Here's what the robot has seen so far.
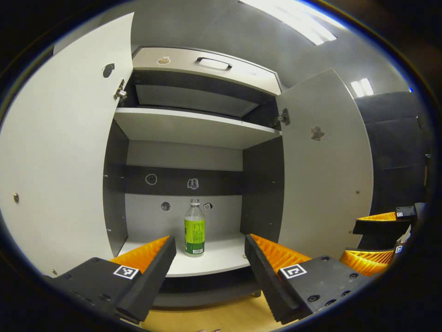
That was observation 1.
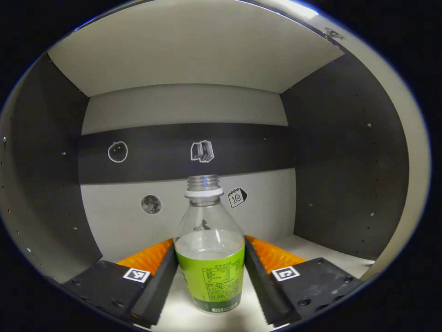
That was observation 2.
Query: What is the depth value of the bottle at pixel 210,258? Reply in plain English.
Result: From where the picture was taken, the bottle at pixel 210,258 is about 8.8 cm away.
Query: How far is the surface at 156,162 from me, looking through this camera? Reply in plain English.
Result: In this image, the depth of the surface at 156,162 is roughly 24.9 cm.
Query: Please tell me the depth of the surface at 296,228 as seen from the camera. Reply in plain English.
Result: The estimated depth of the surface at 296,228 from the camera is 32.1 cm.
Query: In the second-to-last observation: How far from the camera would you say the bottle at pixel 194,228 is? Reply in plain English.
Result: The bottle at pixel 194,228 lies at roughly 37.9 cm from the camera.
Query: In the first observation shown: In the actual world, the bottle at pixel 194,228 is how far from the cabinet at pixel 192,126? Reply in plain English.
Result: The actual distance between the bottle at pixel 194,228 and the cabinet at pixel 192,126 is close to 33.2 cm.
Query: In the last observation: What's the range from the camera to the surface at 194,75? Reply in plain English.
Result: The camera sees the surface at 194,75 at a depth of 24.8 cm.
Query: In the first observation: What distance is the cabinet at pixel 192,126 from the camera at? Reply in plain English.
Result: The cabinet at pixel 192,126 appears at a camera distance of 40.5 cm.
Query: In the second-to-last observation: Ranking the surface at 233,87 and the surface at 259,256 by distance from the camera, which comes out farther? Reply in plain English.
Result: Of the two, the surface at 233,87 and the surface at 259,256, the farther is the surface at 233,87.
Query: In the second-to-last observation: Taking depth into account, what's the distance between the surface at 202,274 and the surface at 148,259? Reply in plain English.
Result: The distance separating the surface at 202,274 and the surface at 148,259 is roughly 31.9 cm.
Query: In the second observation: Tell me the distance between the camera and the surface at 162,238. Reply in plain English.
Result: The estimated depth of the surface at 162,238 from the camera is 24.5 cm.
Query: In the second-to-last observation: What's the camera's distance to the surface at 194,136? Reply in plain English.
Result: The surface at 194,136 is at a depth of 49.7 cm.
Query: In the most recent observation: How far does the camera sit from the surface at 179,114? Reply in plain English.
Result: Relative to the camera, the surface at 179,114 sits at a depth of 26.5 cm.
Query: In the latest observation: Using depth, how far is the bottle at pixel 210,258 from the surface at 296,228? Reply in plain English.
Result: The bottle at pixel 210,258 and the surface at 296,228 sit about 33.2 cm from each other.
